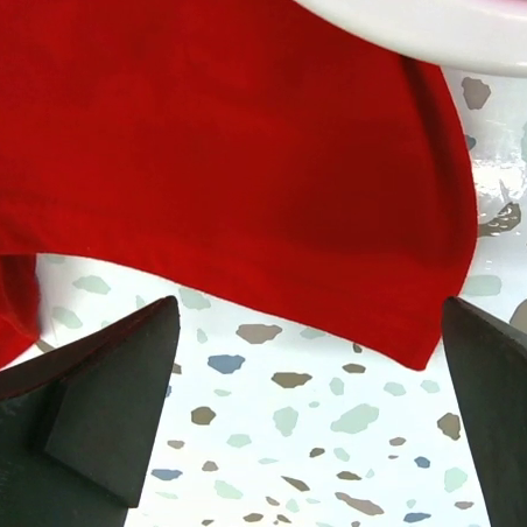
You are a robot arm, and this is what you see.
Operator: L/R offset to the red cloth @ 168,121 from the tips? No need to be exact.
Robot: Left: 5 cm.
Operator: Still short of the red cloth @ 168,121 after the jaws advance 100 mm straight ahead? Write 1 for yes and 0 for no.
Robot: 0
